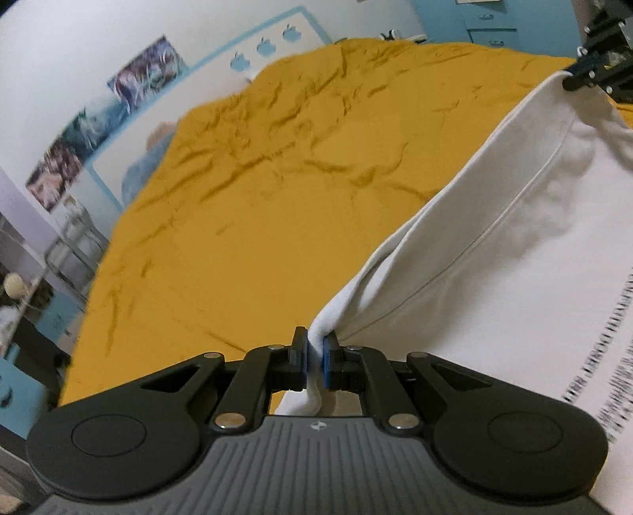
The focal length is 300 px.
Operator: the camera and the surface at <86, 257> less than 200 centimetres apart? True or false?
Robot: True
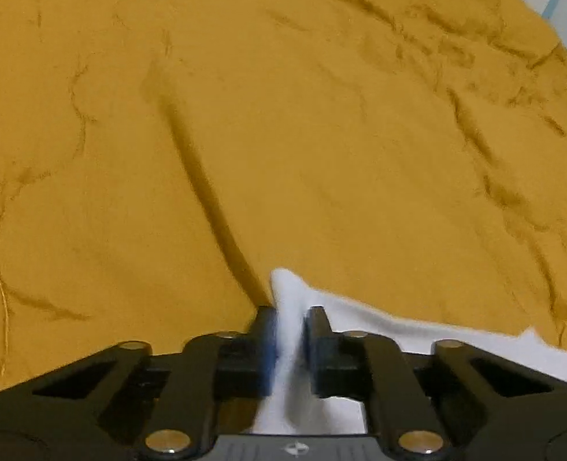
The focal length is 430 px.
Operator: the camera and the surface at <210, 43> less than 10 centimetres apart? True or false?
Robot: False
